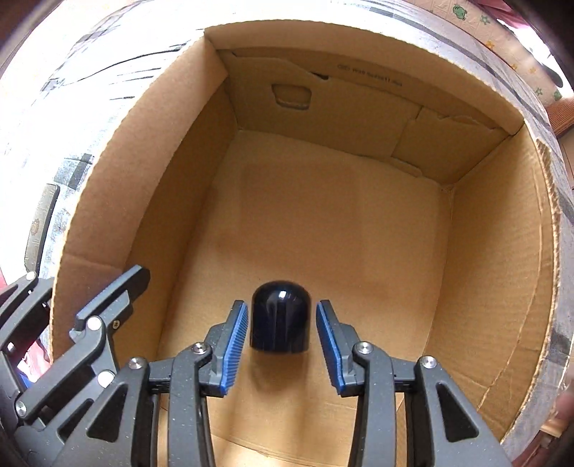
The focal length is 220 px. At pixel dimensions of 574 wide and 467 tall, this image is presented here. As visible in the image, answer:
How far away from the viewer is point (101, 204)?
7.5 cm

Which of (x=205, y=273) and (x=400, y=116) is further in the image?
(x=205, y=273)

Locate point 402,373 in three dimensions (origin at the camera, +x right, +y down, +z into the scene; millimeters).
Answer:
(47, 48, 68)

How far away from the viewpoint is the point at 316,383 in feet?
0.471

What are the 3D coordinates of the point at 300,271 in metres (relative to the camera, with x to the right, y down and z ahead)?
(0.012, 0.016, 0.158)

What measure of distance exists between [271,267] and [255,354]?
66 mm

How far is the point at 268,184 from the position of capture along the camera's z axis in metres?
0.172

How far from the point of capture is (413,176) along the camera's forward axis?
0.535ft

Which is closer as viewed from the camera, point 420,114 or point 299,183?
point 420,114

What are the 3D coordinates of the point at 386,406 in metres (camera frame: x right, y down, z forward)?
(0.031, 0.047, 0.049)

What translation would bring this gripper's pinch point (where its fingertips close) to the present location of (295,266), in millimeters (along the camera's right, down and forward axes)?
(8, -24, 30)

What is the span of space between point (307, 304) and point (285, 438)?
129mm

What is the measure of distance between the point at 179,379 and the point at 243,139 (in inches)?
7.36

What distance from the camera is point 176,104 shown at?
0.095m

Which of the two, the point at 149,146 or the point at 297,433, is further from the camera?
the point at 297,433

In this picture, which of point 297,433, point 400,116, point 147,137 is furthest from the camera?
point 297,433

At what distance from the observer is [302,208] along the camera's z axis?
16.6cm

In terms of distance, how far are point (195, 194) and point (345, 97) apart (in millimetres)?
128

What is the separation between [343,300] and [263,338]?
68 millimetres

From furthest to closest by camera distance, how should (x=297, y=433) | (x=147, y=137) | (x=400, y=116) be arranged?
(x=297, y=433)
(x=400, y=116)
(x=147, y=137)

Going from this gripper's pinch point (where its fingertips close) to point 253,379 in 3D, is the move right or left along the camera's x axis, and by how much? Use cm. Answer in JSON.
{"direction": "left", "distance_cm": 2.3}

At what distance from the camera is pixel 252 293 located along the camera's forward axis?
6.22 inches

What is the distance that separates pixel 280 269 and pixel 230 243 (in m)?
0.042

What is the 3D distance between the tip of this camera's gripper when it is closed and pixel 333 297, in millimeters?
43

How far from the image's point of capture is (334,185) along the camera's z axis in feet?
0.549

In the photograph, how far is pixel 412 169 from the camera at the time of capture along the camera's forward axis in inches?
6.24

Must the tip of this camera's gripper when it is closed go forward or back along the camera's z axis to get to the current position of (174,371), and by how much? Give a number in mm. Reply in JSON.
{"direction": "back", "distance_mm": 65}
